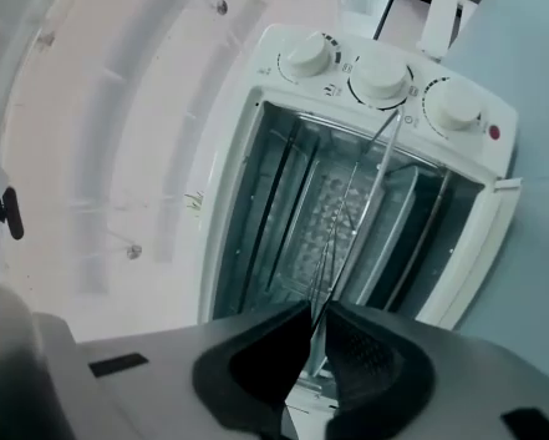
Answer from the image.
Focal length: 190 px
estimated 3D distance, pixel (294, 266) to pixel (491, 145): 409 mm
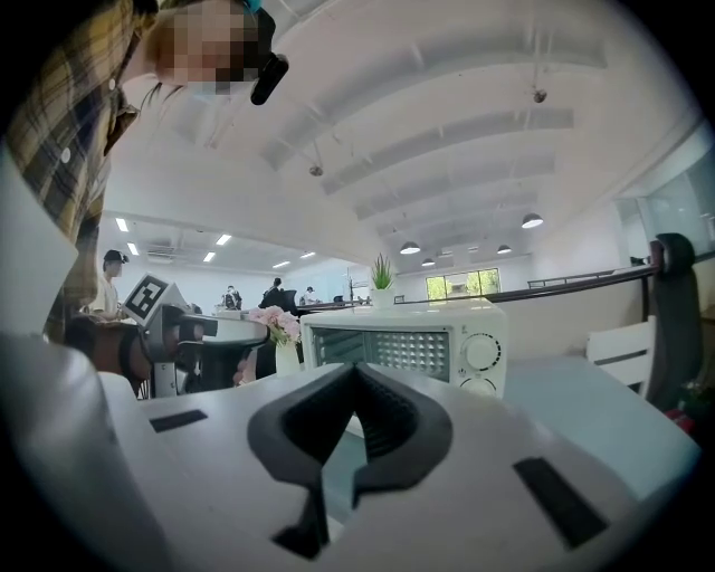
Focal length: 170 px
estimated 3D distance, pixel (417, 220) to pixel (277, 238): 3586 mm
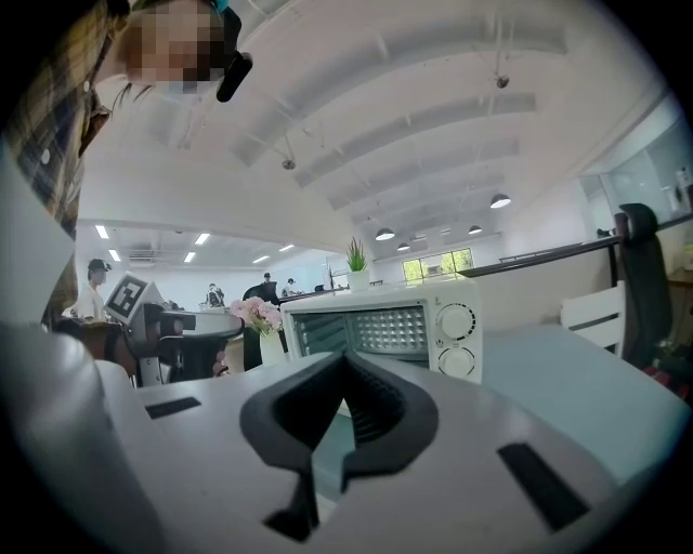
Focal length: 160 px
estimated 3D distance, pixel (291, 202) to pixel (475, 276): 3795 mm
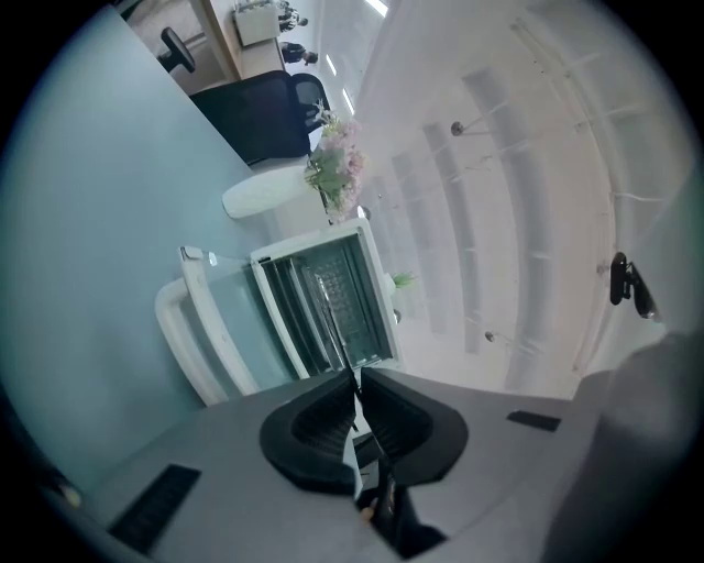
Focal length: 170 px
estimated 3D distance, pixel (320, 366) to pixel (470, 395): 438 mm
